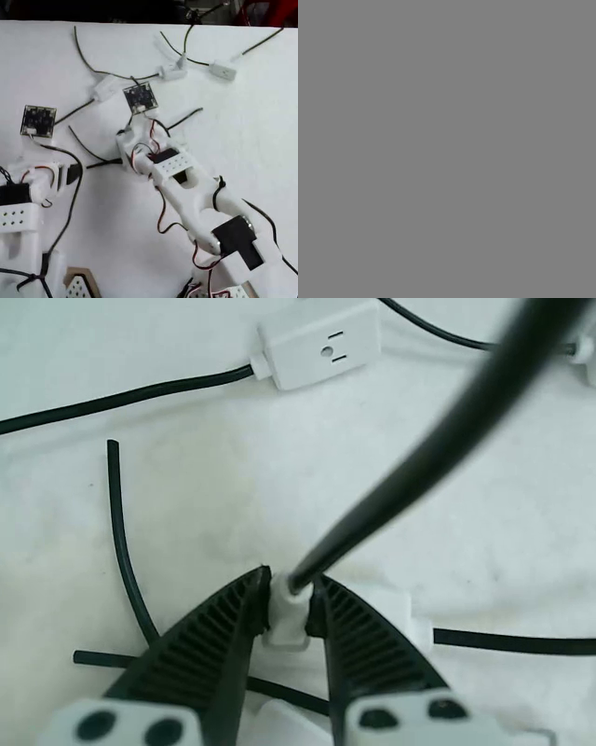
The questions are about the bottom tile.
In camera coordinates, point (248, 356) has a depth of 19 cm.
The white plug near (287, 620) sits 12 cm from the camera.
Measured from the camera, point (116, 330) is 20 cm away.
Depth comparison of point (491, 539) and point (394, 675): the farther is point (491, 539).
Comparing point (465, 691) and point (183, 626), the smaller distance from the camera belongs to point (183, 626).
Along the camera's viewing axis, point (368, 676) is 9 cm out.
